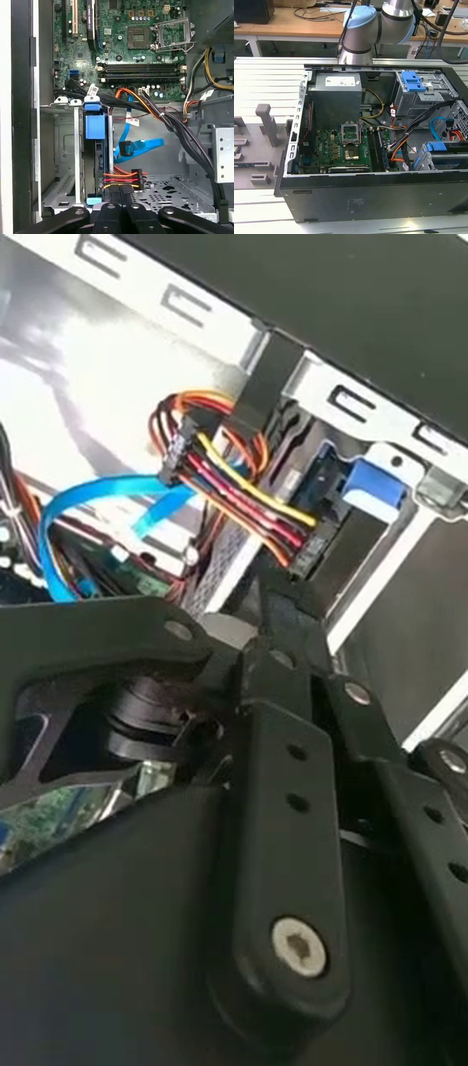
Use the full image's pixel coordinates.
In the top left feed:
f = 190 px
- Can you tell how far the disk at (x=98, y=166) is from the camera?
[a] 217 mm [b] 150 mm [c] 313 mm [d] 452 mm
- [a] 217 mm
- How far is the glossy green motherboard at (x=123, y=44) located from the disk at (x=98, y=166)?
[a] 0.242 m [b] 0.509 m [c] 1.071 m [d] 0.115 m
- [a] 0.242 m
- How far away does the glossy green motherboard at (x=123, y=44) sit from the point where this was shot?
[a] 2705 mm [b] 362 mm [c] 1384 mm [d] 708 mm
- [b] 362 mm
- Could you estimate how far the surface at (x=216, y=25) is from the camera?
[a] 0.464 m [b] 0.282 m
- [b] 0.282 m
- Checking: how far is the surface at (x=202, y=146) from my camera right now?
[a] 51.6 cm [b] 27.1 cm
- [b] 27.1 cm
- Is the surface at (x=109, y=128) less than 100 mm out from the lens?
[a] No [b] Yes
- [a] No
